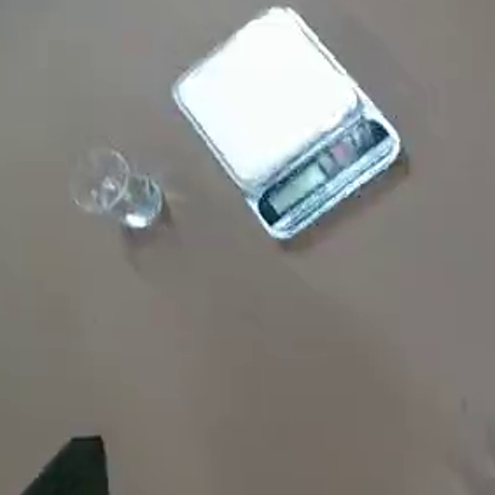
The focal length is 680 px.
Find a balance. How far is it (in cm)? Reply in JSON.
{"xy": [289, 126], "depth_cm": 63.2}
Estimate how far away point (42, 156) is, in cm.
72.1
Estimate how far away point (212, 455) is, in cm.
58.9
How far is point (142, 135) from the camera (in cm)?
70.3
